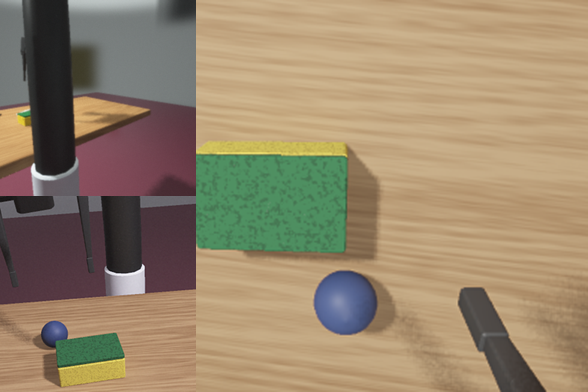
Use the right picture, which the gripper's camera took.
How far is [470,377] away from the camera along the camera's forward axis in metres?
0.34

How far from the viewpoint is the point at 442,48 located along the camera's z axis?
252 mm

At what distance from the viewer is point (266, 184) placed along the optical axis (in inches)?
8.96

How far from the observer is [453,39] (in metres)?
0.25

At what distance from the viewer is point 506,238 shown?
0.983 ft

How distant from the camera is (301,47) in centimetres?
24.1

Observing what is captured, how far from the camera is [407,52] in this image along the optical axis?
0.822 ft

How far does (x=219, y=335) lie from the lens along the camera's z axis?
11.97 inches

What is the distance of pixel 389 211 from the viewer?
28.4 centimetres
